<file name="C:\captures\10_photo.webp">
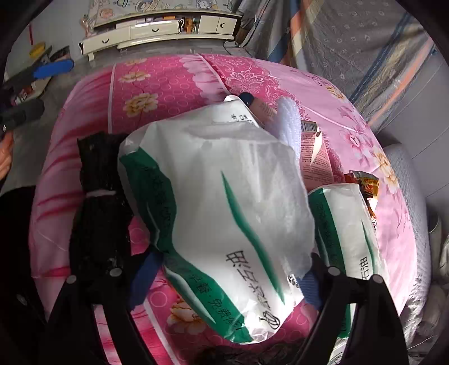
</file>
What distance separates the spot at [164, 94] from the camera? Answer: 20.2 centimetres
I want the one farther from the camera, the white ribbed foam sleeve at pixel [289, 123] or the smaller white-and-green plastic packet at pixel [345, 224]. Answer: the white ribbed foam sleeve
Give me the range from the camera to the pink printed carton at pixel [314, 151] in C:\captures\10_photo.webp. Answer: 18.3 centimetres
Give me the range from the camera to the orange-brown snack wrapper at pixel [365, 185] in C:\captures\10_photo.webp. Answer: 17.1 centimetres
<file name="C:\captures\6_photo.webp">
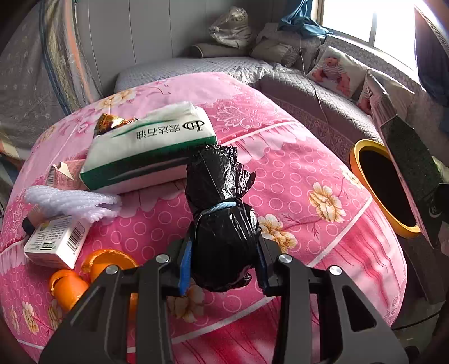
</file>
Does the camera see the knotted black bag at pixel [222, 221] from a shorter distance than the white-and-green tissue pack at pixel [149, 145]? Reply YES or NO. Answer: YES
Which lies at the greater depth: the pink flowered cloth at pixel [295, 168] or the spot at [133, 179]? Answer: the pink flowered cloth at pixel [295, 168]
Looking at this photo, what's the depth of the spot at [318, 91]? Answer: 82.1 centimetres
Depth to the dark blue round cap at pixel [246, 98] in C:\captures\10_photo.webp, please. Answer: 19.9 centimetres
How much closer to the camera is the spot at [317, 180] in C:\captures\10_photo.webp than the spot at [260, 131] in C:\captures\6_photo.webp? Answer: 7.0 centimetres
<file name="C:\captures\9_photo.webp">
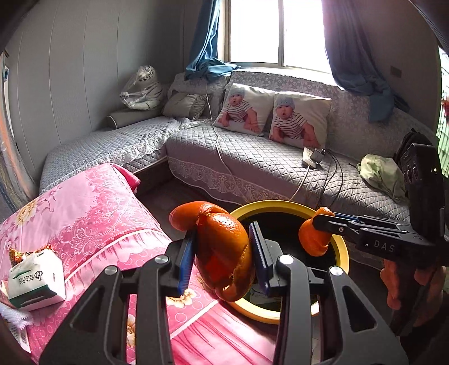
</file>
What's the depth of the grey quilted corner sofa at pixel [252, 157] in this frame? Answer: 80.4 centimetres
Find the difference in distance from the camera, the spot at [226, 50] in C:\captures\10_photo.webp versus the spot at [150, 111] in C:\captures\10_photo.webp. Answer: 128.4 centimetres
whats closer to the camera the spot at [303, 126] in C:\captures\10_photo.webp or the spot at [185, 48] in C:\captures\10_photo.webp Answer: the spot at [303, 126] in C:\captures\10_photo.webp
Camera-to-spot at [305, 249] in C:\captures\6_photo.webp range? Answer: 13.6 centimetres
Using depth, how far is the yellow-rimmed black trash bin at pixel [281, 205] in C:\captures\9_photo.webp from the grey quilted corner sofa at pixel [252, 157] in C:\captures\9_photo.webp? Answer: 45.9 centimetres
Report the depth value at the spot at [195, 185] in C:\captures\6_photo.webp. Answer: 12.6 centimetres
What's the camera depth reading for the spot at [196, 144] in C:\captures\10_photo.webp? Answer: 8.3 centimetres
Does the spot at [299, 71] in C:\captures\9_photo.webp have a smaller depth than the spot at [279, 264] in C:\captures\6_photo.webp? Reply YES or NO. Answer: NO
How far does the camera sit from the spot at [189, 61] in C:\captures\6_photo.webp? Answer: 121.0 centimetres
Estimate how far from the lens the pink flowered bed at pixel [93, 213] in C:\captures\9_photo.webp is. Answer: 28.6 centimetres
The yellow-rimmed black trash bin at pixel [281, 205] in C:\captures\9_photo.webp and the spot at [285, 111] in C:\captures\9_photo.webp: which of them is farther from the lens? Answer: the spot at [285, 111] in C:\captures\9_photo.webp
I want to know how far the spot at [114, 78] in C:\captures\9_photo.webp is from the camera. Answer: 131.9 centimetres
